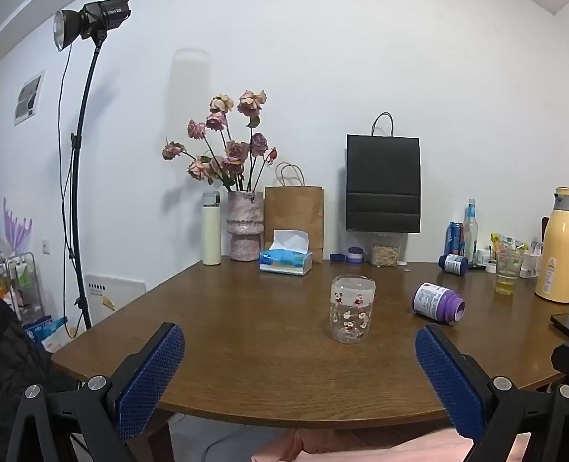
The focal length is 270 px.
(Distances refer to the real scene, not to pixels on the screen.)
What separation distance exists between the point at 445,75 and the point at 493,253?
2.516 ft

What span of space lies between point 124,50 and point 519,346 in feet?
5.849

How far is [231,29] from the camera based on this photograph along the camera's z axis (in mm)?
936

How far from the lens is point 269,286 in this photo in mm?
660

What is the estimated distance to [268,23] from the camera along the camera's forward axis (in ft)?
3.013

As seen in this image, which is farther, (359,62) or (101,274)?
(101,274)

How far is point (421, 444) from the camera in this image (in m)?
0.230

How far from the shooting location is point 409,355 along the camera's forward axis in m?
0.332

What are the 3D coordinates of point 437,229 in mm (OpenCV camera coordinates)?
(591, -12, 948)

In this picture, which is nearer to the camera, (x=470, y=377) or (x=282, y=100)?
(x=470, y=377)

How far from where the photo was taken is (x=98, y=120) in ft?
3.401

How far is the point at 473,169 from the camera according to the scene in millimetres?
900

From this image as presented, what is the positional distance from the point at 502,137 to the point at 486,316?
905 millimetres

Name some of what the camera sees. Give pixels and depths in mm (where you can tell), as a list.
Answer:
- purple cup (438, 302): 420 mm
- tissue box (286, 259): 763 mm
- white flask (211, 229): 842 mm
- brown wooden table (256, 362): 327 mm
- clear glass cup (352, 309)

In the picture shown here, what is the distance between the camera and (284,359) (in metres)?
0.339

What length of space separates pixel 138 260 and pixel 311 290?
84.1 cm

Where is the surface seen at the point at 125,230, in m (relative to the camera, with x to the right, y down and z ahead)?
(-0.708, -0.011, 1.075)
